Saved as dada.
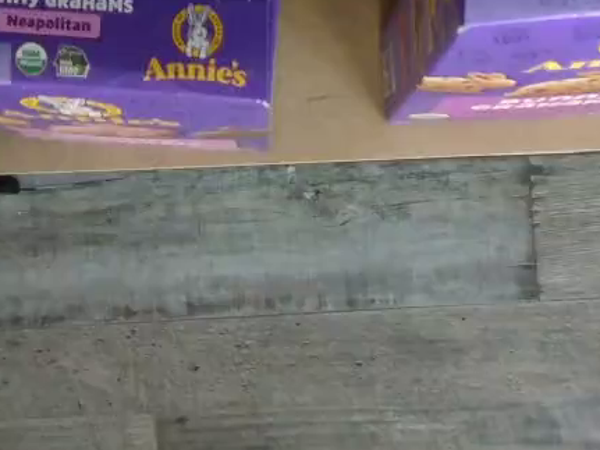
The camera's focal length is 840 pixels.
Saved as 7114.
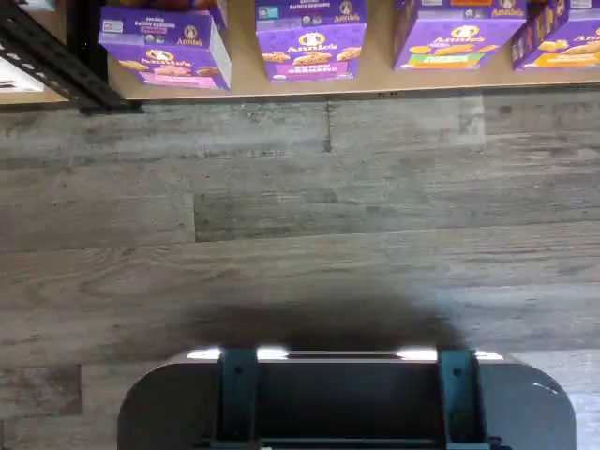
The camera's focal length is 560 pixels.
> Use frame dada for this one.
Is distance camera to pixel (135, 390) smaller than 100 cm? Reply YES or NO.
YES.
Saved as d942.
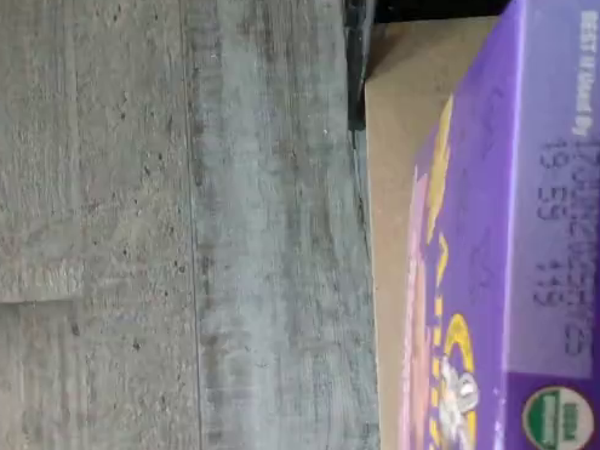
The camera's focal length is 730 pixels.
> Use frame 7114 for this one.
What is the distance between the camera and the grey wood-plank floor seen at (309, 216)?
96.4 cm.
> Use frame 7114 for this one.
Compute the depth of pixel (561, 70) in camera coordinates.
90.3 cm.
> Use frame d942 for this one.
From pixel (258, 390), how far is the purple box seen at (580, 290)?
29.0 cm.
